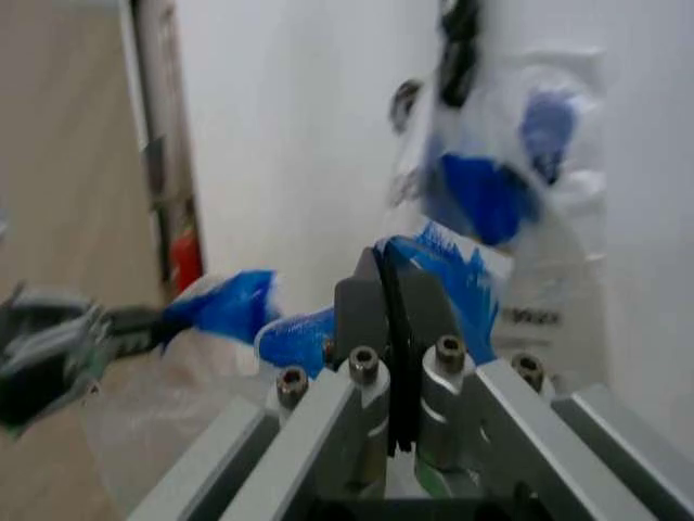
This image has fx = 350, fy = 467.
Work out how far pixel (235, 75) is from the camera's viewpoint. In inches, please. -> 32.1 inches
Give me the depth of pixel (536, 117). In inches, please. -> 16.2 inches
What's the camera's distance to pixel (53, 22) in inches? -> 70.2 inches
For pixel (643, 96) and pixel (514, 179), which is farther from the camera? -> Pixel (514, 179)
Length of the straight line joining pixel (53, 127) and pixel (235, 75) in inches? -> 62.2 inches
Could you estimate how far pixel (53, 127) is from the camera in inches? -> 70.2 inches
So how far away from us is pixel (454, 215) in this picture in inches? -> 18.0 inches
